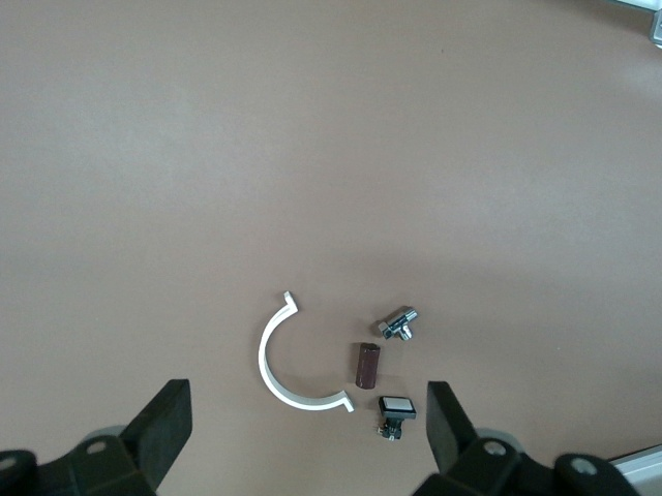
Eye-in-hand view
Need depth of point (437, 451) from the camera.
around 0.133m
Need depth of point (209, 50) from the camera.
around 0.524m
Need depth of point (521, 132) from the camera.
around 0.580m
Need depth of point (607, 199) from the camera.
around 0.606m
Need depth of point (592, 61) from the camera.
around 0.577m
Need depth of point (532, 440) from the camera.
around 0.645m
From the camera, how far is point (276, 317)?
around 0.563m
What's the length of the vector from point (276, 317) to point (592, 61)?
around 0.587m
